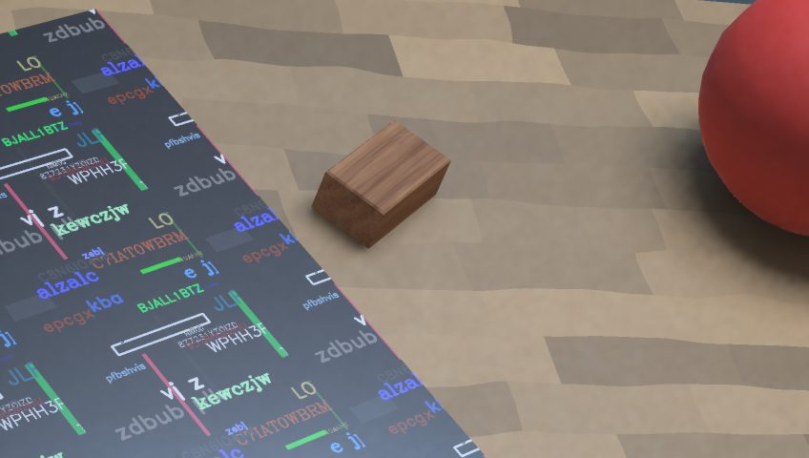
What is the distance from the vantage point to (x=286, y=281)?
0.715 m

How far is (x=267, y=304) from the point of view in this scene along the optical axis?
706 millimetres

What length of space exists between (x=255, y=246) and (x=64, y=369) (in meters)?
0.075

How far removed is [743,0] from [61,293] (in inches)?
18.09

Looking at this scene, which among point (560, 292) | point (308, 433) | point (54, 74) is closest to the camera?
point (308, 433)

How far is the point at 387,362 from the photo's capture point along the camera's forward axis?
0.705 m

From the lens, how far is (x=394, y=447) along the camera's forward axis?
2.244ft

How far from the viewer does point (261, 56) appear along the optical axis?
2.706ft

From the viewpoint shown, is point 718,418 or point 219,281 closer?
point 219,281

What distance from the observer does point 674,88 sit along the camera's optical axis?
0.880 meters

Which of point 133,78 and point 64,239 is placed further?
point 133,78

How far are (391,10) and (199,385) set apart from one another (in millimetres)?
219

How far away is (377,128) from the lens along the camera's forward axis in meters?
0.818

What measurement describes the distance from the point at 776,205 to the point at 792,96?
36mm

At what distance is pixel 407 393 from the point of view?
699mm

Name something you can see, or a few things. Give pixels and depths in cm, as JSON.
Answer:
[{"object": "block", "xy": [381, 183], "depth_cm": 77.6}]

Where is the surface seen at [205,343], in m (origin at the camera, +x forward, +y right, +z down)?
(0.689, -0.051, 0.029)

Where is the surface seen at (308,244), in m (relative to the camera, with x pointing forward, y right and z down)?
(0.772, -0.027, 0.005)
